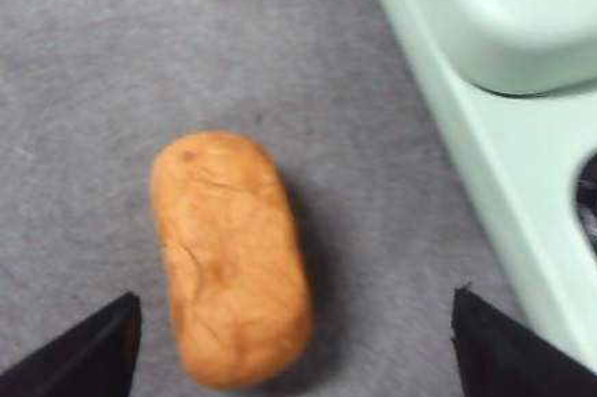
how far forward must the claw go to be level with the small mint-green steamer at x=553, y=7
Answer:
99 millimetres
Tool tip moves 38 millimetres along its heading. Still short of the potato at x=240, y=305 afterwards?
Answer:
yes
what correction lines the end effector up with the small mint-green steamer at x=553, y=7? horizontal and vertical
Answer:
right by 82 millimetres and up by 47 millimetres
Where is the potato at x=240, y=305 left-right relative to the gripper fingers, and how far?
Answer:
left by 19 millimetres
